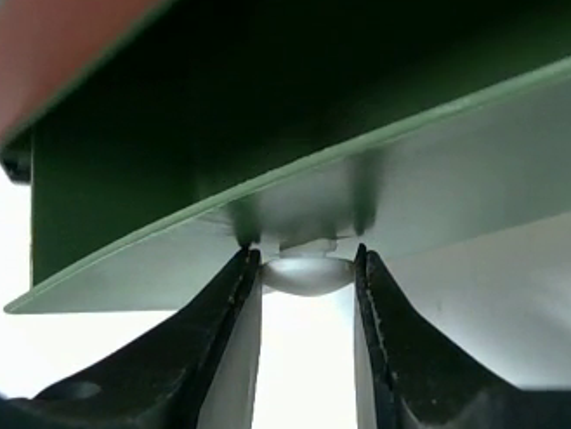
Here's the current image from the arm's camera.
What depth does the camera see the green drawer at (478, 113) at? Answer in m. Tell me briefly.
About 0.087 metres from the camera.
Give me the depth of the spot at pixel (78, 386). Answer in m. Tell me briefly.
0.079 metres from the camera.
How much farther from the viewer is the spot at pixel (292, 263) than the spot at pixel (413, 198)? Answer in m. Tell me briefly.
About 0.023 metres.
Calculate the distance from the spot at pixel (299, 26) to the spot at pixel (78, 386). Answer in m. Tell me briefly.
About 0.158 metres.
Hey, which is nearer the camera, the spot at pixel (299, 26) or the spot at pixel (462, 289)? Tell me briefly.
The spot at pixel (299, 26) is the nearer one.
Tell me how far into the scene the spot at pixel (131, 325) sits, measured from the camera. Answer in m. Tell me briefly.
Looks like 0.445 metres.
